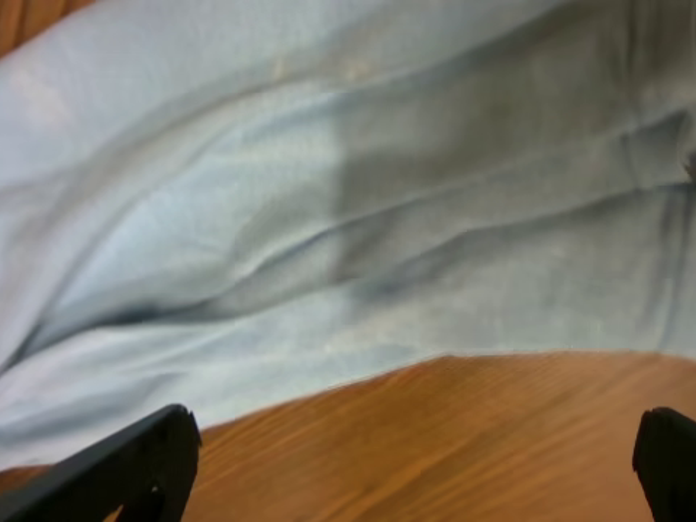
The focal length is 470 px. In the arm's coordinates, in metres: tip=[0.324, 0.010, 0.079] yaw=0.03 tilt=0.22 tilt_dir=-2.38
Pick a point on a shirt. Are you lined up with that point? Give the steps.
Shirt: pixel (390, 218)
Going straight down, the gripper lands at: (458, 224)
Gap right in the picture ≈ -0.025 m
Gap up in the picture ≈ 0.000 m
Picture right, in the arm's axes = (cos(yaw), sin(yaw)) = (cos(0.03), sin(0.03)) = (1.000, 0.030)
Picture up, in the arm's axes = (-sin(yaw), cos(yaw)) = (-0.030, 1.000)
Move = gap right × picture right + gap up × picture up = -0.025 × (1.000, 0.030) + 0.000 × (-0.030, 1.000) = (-0.025, -0.001) m
Target = tip + move = (0.324, 0.010) + (-0.025, -0.001) = (0.299, 0.009) m
Length of the move = √((-0.025)² + (-0.001)²) = 0.025 m
Lined up (within 0.02 m)? 0.025 ≥ 0.02, so no
